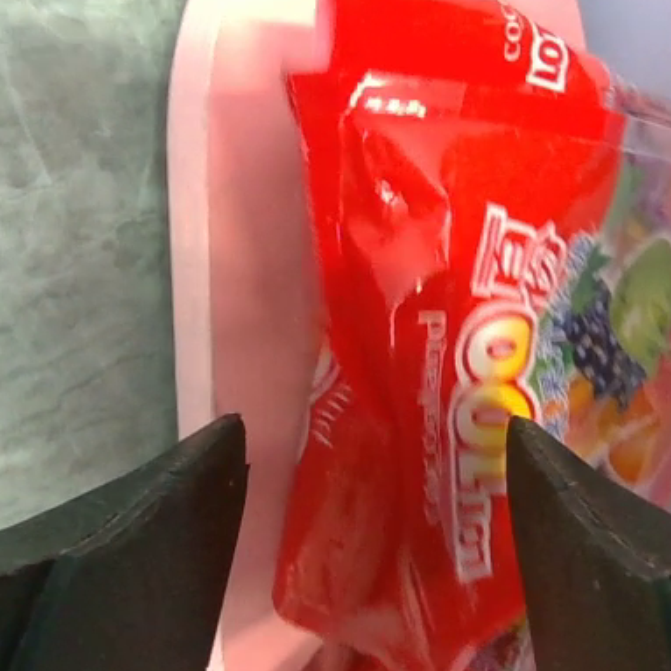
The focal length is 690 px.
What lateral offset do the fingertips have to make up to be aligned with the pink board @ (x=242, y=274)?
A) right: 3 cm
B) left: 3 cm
B

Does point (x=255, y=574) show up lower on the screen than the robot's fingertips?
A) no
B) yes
B

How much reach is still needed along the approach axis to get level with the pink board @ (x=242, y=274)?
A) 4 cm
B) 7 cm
A

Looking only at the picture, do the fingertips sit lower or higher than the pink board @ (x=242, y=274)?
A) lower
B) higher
A

